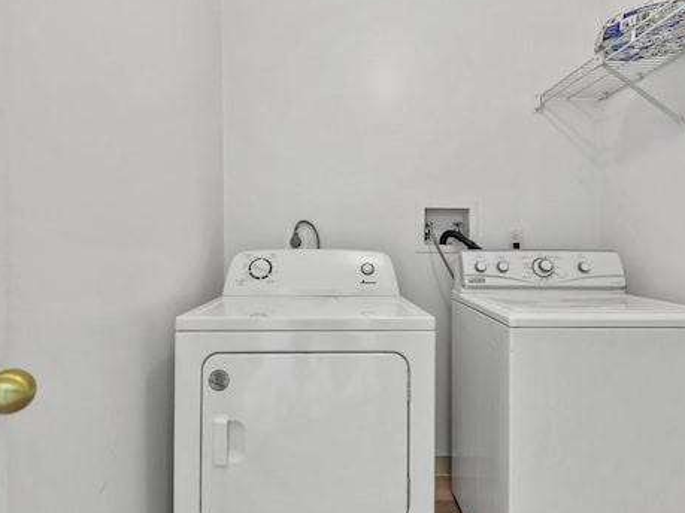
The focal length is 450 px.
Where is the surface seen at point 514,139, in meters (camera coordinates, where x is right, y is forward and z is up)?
(0.76, 1.98, 0.52)

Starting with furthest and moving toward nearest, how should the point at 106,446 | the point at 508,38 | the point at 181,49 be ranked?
the point at 508,38, the point at 181,49, the point at 106,446

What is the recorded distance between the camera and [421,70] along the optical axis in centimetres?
197

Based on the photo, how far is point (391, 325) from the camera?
114cm

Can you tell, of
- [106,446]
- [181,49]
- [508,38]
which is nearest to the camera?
[106,446]

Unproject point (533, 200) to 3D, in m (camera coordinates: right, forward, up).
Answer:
(0.85, 1.99, 0.25)

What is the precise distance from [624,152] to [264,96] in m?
1.50

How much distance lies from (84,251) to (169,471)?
2.63 feet

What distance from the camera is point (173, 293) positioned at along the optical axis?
1383mm

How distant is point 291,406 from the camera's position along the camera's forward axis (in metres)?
1.12

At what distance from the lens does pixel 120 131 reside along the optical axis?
3.43 feet

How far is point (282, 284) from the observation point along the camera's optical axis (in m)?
1.69

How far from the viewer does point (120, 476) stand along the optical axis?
1.04 meters

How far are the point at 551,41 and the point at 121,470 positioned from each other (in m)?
2.23

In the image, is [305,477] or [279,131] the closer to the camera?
[305,477]

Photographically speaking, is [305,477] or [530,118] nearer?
[305,477]

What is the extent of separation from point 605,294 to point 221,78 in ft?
5.85

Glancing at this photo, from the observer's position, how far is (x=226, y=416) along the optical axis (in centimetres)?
111

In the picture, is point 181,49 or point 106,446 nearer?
point 106,446

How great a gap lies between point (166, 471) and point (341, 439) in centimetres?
58

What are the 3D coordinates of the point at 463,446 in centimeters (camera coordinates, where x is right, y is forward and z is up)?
(42, 159, -66)

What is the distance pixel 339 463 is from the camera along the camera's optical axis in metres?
1.12

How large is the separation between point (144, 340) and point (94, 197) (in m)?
0.42
